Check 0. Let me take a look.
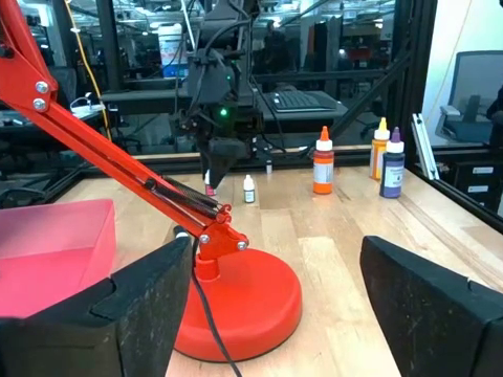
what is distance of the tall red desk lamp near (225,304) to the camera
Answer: about 31.0 cm
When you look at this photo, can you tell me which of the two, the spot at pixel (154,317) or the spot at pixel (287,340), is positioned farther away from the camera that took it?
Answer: the spot at pixel (287,340)
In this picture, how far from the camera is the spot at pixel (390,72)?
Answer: about 72.0 cm
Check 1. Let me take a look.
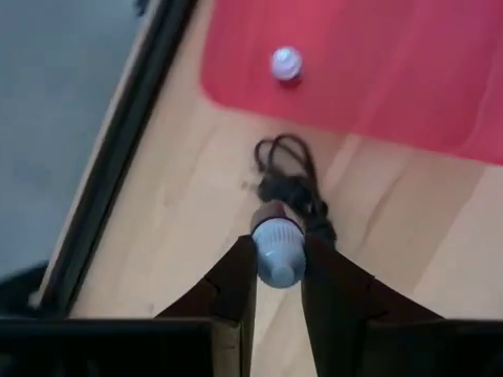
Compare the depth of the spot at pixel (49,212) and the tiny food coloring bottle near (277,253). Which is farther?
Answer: the spot at pixel (49,212)
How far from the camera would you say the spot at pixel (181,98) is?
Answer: about 27.0 cm
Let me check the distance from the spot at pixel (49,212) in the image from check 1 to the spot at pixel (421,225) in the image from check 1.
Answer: about 117.0 cm
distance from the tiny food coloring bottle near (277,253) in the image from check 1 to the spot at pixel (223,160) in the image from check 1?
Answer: about 18.1 cm
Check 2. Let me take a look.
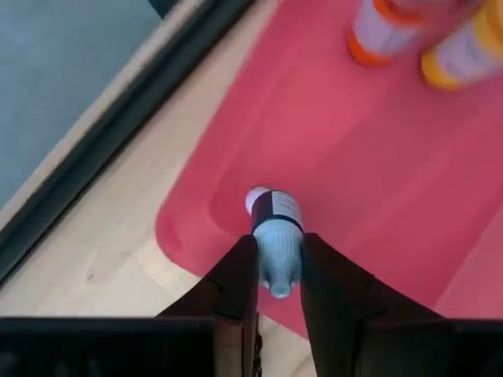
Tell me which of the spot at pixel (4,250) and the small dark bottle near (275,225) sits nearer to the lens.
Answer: the small dark bottle near (275,225)
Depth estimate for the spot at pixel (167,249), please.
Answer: about 23.7 cm
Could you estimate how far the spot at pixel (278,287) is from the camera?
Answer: about 9.7 cm
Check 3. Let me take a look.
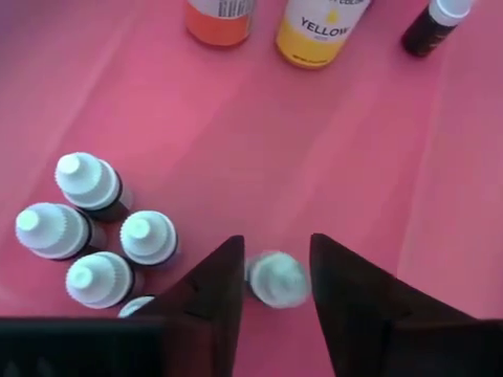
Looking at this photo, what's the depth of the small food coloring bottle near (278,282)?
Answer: about 11.0 cm
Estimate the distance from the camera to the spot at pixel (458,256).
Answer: about 16.3 cm
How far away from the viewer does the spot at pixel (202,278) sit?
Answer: about 7.3 cm
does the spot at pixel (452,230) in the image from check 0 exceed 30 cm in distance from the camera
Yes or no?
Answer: yes
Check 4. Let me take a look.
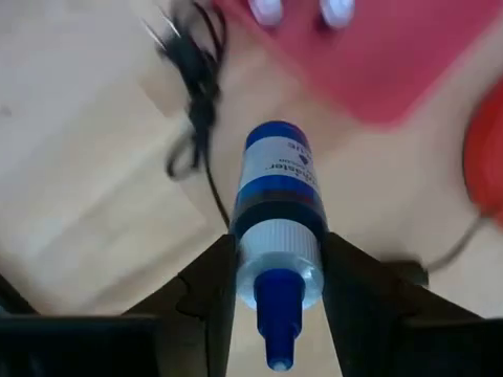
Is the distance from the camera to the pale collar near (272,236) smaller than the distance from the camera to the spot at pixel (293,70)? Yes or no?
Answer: yes
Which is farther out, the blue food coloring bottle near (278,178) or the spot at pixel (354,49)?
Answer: the spot at pixel (354,49)
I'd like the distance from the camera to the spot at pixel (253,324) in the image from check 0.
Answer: about 28.6 cm
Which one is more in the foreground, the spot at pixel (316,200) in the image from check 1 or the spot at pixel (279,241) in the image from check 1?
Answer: the spot at pixel (279,241) in the image from check 1
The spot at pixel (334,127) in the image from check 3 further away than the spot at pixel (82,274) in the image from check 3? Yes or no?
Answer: yes
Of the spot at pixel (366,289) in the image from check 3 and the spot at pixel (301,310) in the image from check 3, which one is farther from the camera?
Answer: the spot at pixel (301,310) in the image from check 3
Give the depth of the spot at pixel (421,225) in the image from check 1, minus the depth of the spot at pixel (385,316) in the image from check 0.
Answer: 14.9 cm
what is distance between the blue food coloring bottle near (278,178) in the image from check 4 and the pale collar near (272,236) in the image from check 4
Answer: about 2.6 cm
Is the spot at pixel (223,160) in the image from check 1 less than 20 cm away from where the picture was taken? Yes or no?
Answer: no
